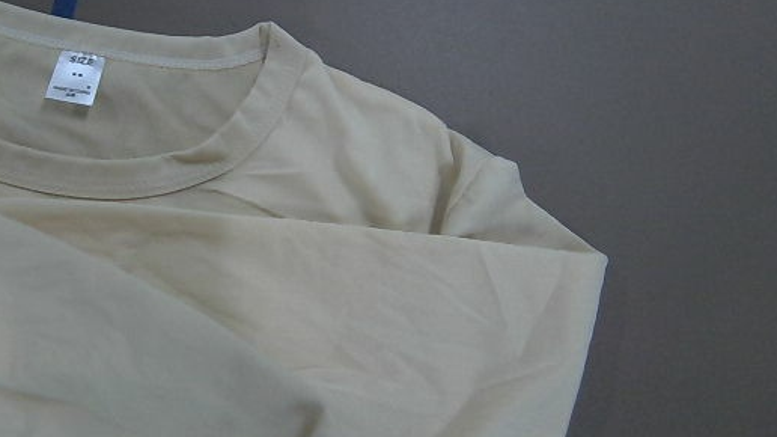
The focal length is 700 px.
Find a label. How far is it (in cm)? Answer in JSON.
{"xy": [76, 74], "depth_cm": 31.7}
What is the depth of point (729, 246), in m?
0.341
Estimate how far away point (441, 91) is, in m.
0.341
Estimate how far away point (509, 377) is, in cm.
31.4
